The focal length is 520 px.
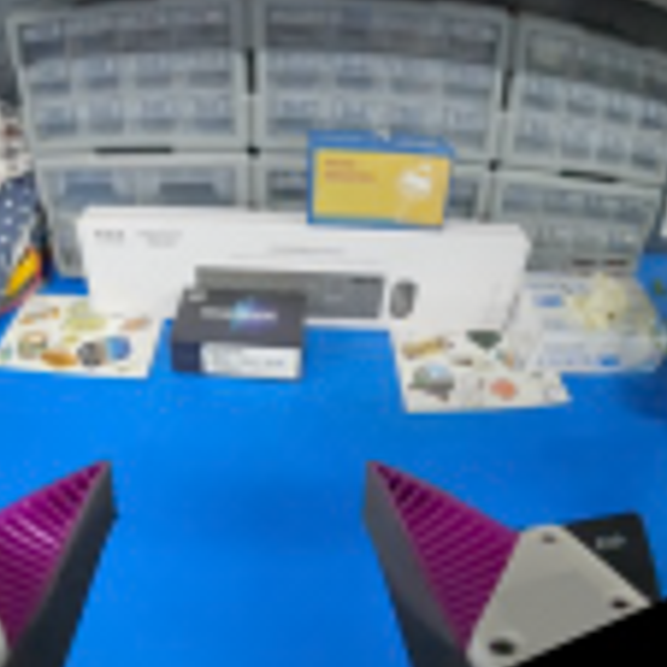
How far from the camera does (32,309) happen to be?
0.618 m

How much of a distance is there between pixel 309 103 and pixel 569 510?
51.4cm

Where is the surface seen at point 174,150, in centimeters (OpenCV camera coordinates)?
(-18.4, -21.5, 56.0)

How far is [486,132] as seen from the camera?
1.822 feet

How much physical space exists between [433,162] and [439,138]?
0.229 feet

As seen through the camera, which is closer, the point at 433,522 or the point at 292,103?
the point at 433,522

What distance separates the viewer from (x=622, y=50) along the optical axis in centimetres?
47.9

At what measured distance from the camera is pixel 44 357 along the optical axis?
0.559 meters

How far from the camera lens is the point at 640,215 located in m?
0.635

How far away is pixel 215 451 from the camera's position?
0.492 metres

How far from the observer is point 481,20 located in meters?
0.465

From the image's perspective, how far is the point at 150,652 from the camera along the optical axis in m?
0.329

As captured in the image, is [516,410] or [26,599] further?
[516,410]

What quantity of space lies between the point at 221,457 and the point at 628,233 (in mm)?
623

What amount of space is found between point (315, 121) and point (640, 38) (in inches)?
22.60

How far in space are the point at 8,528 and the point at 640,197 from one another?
2.515 ft

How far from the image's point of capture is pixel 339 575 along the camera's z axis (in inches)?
15.95

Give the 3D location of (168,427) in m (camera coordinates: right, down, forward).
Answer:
(-0.166, 0.100, 0.508)

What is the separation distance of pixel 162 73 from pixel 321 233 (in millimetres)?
255

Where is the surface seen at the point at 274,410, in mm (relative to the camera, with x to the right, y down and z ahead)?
(-60, 82, 542)

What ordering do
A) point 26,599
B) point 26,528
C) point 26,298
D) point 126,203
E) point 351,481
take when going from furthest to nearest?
point 26,298
point 126,203
point 351,481
point 26,528
point 26,599

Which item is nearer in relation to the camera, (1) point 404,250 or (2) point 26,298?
(1) point 404,250

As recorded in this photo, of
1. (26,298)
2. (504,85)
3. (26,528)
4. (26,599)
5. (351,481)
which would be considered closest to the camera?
(26,599)
